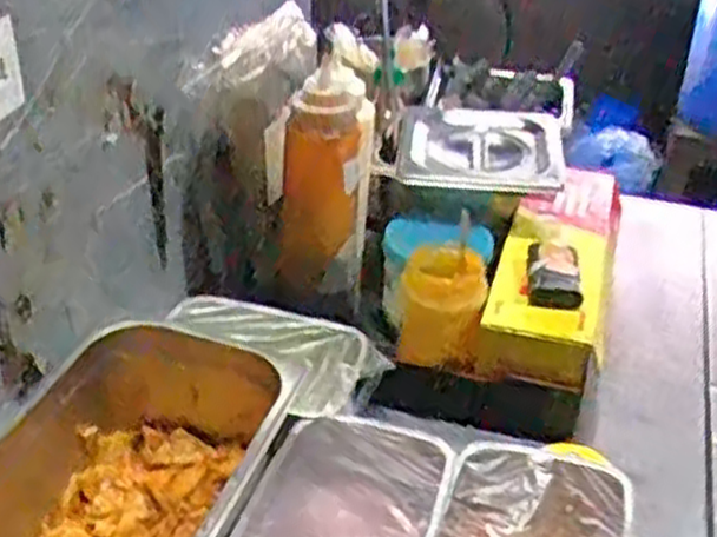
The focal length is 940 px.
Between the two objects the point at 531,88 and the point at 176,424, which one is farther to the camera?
the point at 531,88

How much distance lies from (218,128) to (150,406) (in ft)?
0.836

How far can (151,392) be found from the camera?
2.475 ft

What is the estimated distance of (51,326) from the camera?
0.660 metres

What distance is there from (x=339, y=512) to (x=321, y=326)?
0.203m

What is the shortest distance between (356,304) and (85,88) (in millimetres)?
341

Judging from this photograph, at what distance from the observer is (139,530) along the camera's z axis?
2.274ft

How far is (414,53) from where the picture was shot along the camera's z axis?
1127mm

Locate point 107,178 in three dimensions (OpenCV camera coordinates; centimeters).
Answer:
(-19.0, -6.9, 71.0)

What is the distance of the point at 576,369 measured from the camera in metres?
0.820

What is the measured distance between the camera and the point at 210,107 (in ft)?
2.711

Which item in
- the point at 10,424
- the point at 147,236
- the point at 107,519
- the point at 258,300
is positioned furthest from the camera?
the point at 258,300

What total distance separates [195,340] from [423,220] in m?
0.283

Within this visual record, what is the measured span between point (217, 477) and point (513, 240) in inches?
14.85

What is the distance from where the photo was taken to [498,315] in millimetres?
808

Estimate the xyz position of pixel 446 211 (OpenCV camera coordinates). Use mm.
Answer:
(82, -54, 888)

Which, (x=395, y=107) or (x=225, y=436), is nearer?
(x=225, y=436)

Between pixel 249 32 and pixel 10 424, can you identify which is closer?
pixel 10 424

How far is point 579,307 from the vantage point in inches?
32.96

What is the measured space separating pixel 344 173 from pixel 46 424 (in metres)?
0.323

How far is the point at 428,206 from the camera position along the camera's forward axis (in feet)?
2.962

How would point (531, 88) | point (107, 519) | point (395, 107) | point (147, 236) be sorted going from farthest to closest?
point (531, 88), point (395, 107), point (147, 236), point (107, 519)

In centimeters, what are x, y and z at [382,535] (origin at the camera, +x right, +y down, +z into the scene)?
(1.7, 18.6, 65.7)
